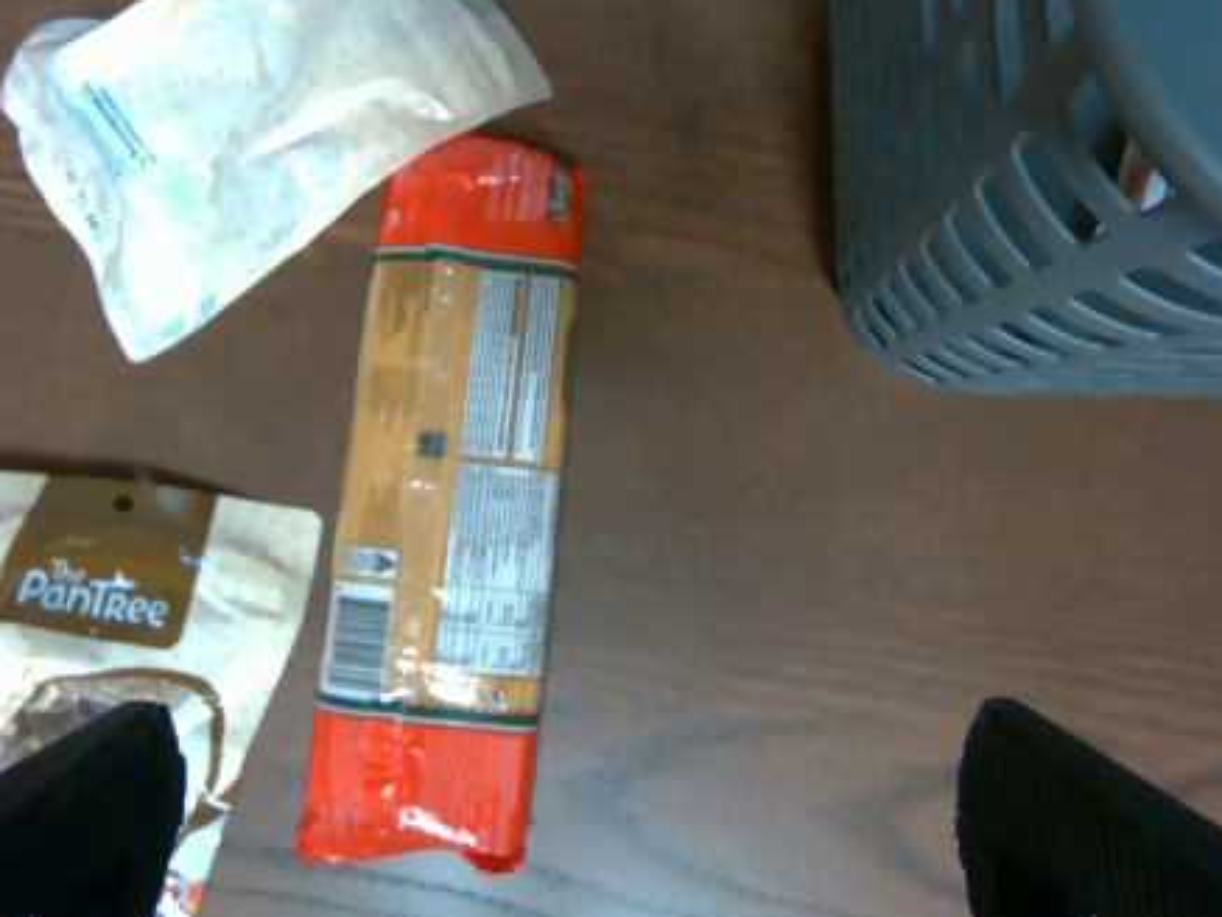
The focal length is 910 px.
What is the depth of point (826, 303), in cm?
39.2
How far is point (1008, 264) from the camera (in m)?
0.21
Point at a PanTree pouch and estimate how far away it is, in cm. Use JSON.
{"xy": [110, 588], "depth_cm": 34.8}
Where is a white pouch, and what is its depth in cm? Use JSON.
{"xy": [216, 113], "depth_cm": 36.6}
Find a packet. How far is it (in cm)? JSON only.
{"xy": [420, 764], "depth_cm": 34.2}
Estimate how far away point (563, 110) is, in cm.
40.5
